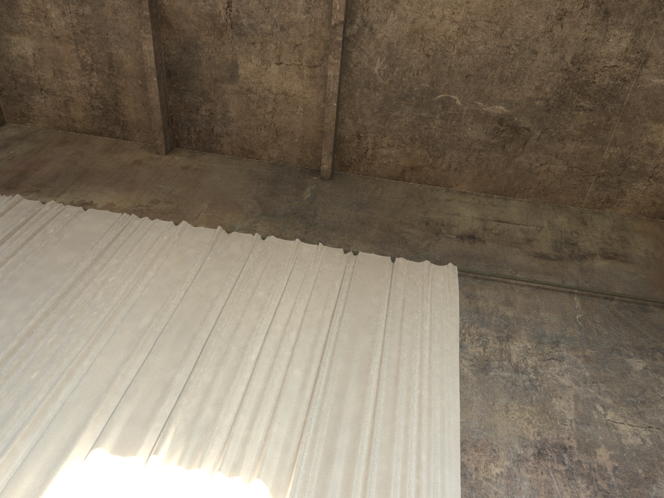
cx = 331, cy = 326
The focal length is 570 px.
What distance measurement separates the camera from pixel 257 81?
10085 millimetres

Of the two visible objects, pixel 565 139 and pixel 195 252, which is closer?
pixel 195 252

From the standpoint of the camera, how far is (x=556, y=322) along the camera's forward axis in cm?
791

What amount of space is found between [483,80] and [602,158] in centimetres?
255

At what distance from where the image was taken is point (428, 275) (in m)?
8.23

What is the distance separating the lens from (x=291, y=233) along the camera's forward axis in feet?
29.9

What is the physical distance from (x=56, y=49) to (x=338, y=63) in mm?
5218

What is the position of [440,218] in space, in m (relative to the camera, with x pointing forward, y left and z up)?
(9.88, -1.88, 1.86)

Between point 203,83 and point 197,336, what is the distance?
568 centimetres

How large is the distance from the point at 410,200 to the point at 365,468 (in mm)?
6059

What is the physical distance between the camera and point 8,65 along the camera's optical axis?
419 inches

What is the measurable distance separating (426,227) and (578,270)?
2.50 metres

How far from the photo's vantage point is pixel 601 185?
10.3m

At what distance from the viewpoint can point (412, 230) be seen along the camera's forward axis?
31.2ft

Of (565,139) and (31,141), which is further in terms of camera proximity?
(31,141)

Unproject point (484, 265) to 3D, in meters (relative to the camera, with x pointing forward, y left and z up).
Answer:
(8.87, -2.38, 0.94)

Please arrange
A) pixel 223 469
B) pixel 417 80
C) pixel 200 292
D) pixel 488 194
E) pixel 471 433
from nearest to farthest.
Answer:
pixel 223 469 → pixel 471 433 → pixel 200 292 → pixel 417 80 → pixel 488 194

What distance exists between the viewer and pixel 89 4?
9713 mm

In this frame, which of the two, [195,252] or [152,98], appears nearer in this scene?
[195,252]

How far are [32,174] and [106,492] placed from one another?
23.0 feet

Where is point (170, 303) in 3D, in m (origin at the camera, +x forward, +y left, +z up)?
(7.32, 2.07, 0.29)

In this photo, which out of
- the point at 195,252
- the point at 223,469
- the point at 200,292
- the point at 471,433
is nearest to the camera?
the point at 223,469

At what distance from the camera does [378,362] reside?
6.79 m
